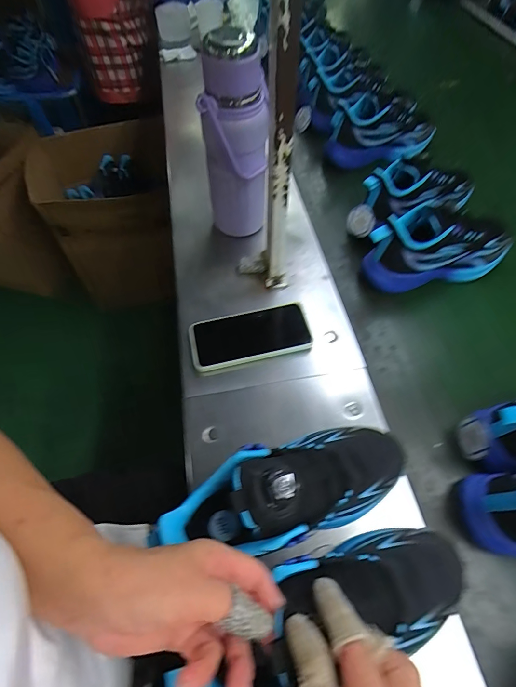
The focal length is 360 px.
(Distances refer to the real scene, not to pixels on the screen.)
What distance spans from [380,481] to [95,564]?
9.98 inches

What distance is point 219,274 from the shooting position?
57.8 centimetres

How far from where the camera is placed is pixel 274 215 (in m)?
0.462

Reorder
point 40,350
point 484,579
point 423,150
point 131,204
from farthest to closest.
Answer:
point 40,350 > point 131,204 > point 423,150 > point 484,579

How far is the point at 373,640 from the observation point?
0.226 metres

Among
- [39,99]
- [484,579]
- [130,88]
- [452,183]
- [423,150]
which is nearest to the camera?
[484,579]

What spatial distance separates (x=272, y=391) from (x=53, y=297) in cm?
137.8

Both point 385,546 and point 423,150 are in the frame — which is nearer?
point 385,546

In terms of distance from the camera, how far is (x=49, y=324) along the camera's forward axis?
1582mm

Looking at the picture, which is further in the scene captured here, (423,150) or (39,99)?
(39,99)

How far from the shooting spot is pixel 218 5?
1116 millimetres

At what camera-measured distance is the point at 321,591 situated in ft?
0.819

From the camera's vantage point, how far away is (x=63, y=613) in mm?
213

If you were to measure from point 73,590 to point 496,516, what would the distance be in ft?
1.199

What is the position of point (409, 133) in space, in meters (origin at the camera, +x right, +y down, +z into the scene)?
(0.306, -0.424, 0.729)

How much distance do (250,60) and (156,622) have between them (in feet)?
1.692

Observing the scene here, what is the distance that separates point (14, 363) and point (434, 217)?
5.944 feet

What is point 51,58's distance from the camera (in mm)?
976

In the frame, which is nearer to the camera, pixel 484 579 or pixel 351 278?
pixel 484 579

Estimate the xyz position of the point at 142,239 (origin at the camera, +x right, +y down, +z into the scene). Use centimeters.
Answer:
(-34.5, -31.2, 107.9)

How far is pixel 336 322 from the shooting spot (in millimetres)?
515

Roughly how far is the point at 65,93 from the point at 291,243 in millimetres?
947

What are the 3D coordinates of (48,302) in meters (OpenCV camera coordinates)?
(-0.887, -0.173, 1.531)
